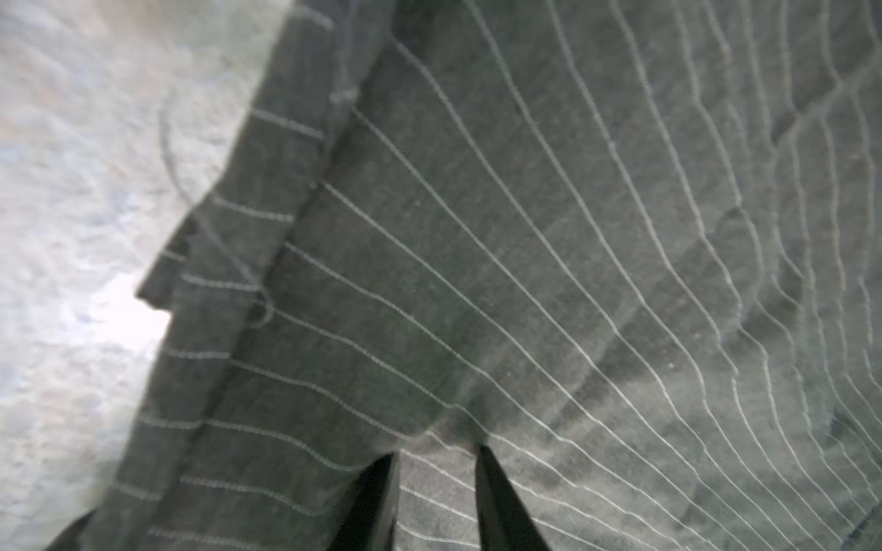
- Lateral offset direction of the cloth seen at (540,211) relative to the TCP: left or right?
= right
- My hand camera: how far up or down to the cloth from my aim in cm?
= up 6.9
- Along the approach vector, what's the offset from the TCP to the cloth in cm? Number only.
= 0.9
